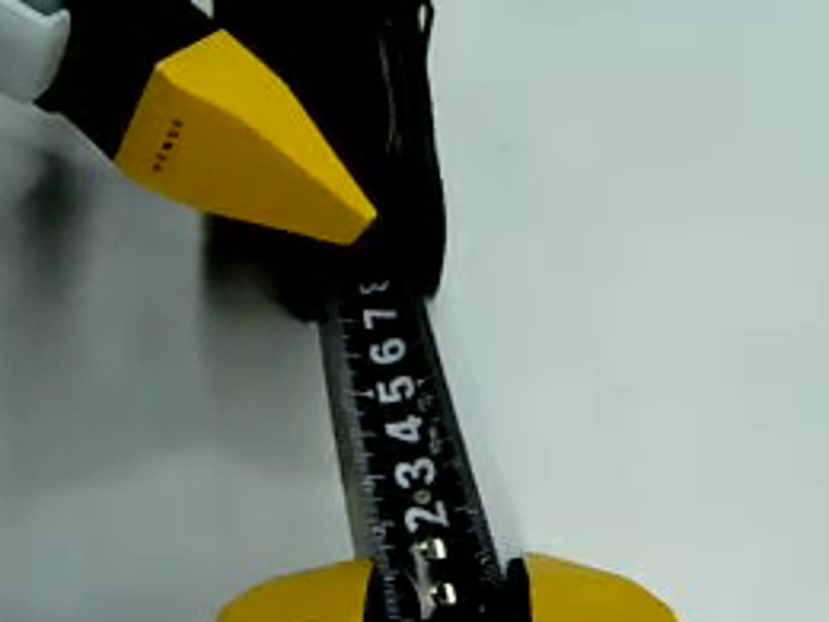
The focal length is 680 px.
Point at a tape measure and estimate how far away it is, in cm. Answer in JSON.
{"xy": [416, 511], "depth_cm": 11.4}
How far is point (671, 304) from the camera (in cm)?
15.8
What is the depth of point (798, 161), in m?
0.187
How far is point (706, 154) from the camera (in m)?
0.192
